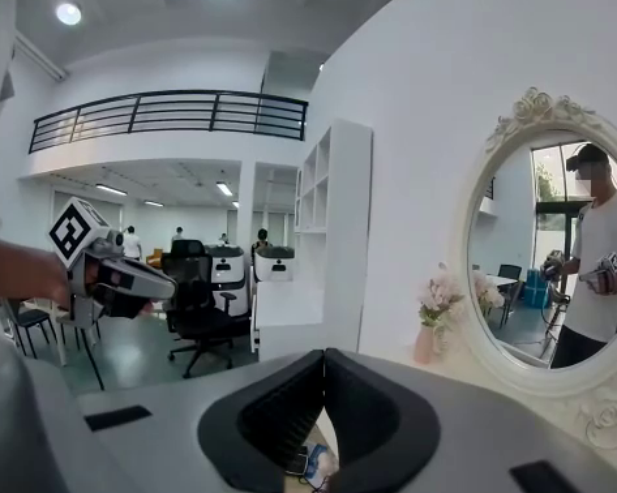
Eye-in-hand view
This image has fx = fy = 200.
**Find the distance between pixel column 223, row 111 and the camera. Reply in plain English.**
Approximately 3.00 meters.

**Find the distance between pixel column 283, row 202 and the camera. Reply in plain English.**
Approximately 5.48 meters.

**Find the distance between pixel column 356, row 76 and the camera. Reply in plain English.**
Approximately 1.28 meters.

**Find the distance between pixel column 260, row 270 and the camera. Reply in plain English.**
Approximately 2.37 meters.

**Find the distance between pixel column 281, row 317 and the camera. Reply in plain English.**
Approximately 1.12 meters.

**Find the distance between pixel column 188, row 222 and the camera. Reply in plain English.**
Approximately 5.21 meters.

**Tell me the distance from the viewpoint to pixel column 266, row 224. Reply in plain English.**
The depth is 5.78 meters.

